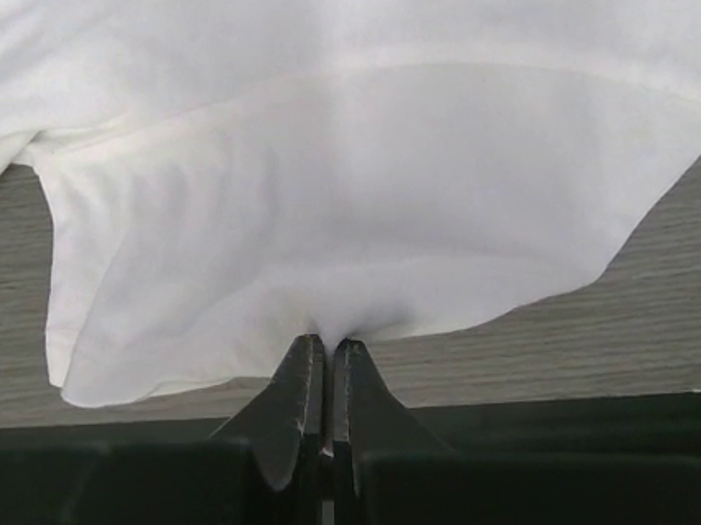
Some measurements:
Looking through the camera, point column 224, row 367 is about 23.7 cm away.
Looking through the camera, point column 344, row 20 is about 21.3 cm away.
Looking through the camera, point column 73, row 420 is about 26.7 cm away.
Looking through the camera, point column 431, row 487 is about 3.7 cm away.
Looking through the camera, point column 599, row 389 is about 23.5 cm away.
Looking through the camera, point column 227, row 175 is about 22.6 cm away.
